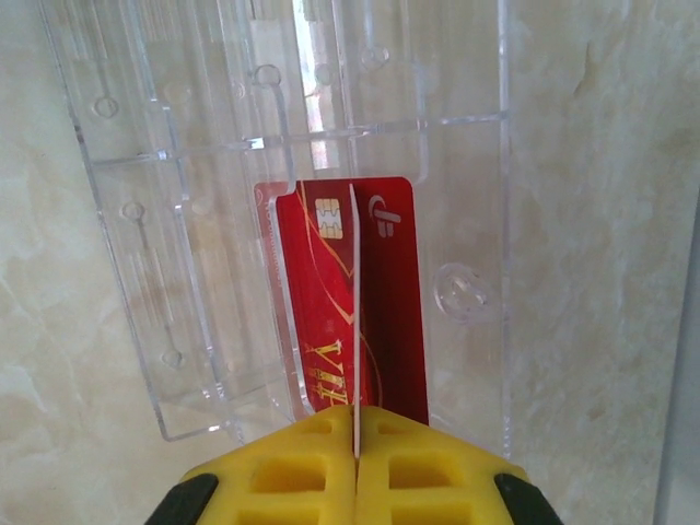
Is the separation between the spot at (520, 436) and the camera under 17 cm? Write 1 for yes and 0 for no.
0
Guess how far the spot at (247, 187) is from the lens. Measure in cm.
About 17.5 cm.
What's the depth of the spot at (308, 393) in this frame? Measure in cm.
About 14.0 cm.
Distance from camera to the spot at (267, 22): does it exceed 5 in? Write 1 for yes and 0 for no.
1
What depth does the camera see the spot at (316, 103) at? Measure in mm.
About 178 mm.
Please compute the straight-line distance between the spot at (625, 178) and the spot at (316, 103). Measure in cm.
About 20.1 cm.
